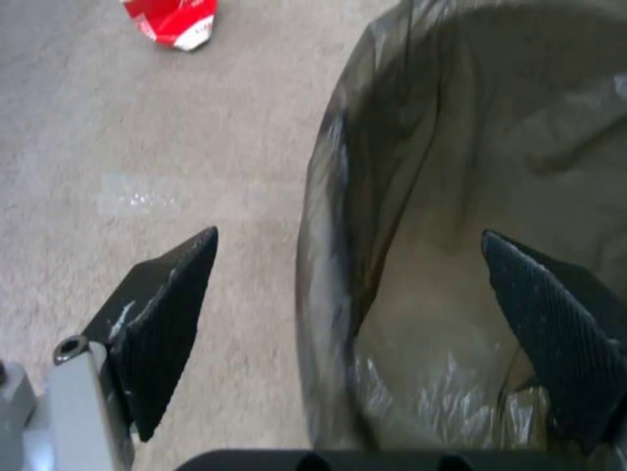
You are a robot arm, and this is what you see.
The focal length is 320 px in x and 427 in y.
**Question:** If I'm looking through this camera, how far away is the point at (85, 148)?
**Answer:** ~0.378 metres

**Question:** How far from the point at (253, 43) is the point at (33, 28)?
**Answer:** ~0.310 metres

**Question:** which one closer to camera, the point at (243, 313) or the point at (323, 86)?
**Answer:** the point at (243, 313)

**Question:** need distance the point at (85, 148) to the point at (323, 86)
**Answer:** ~0.300 metres

